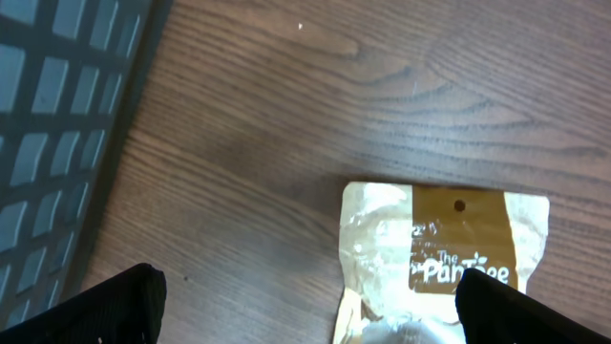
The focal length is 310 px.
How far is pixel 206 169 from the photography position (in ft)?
0.791

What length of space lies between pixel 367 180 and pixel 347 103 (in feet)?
0.191

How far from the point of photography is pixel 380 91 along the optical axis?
223 millimetres

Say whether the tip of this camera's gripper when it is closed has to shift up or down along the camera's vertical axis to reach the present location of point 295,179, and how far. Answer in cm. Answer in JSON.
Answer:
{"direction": "up", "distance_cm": 2.9}

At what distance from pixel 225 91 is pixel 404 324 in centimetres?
21.7

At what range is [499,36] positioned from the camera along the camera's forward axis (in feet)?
0.697

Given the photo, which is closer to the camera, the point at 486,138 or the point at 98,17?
the point at 98,17

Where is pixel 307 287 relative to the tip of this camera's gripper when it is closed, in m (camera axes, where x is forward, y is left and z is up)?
(0.150, -0.002, -0.057)

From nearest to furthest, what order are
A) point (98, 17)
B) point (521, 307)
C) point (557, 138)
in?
point (521, 307)
point (98, 17)
point (557, 138)

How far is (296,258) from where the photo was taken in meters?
0.243

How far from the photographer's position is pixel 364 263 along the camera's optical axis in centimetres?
19.2

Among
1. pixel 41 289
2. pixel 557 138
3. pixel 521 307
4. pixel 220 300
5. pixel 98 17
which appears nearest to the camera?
pixel 521 307

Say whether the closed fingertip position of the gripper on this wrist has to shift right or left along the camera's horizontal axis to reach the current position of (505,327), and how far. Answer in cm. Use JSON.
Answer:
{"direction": "right", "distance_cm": 4.8}

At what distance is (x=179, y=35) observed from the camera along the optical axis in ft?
0.758

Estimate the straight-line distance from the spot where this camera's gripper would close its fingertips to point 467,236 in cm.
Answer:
14.0

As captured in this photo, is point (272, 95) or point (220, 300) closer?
point (272, 95)

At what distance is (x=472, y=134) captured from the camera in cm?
22.1

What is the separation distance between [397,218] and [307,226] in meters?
0.076

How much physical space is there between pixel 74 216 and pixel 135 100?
0.093 metres

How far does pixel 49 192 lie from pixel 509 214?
0.279 m

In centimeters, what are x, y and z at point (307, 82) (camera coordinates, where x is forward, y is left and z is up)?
(22.7, -0.1, 6.6)

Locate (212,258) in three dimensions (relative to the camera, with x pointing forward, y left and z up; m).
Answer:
(0.250, 0.076, -0.069)

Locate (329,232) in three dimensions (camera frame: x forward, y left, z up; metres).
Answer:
(0.239, -0.018, -0.046)

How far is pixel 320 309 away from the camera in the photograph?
247 mm

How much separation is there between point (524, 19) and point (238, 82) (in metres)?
0.205

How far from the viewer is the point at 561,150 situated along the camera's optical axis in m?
0.217

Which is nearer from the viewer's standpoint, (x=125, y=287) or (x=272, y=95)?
(x=125, y=287)
